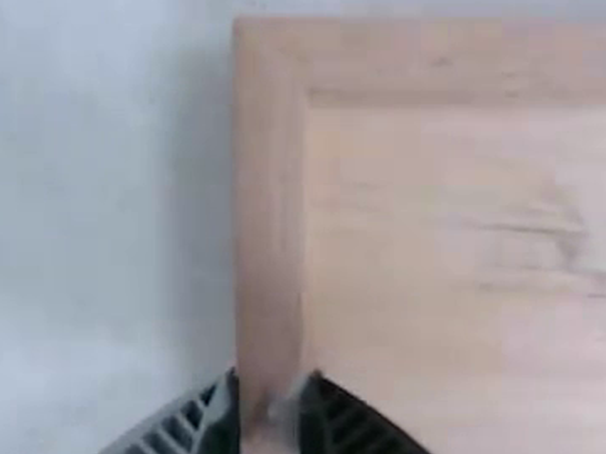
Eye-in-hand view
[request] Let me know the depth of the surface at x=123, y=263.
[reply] 5.0 in.
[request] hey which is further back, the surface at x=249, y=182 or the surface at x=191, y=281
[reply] The surface at x=191, y=281.
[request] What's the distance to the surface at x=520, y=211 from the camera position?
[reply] 4.7 in.
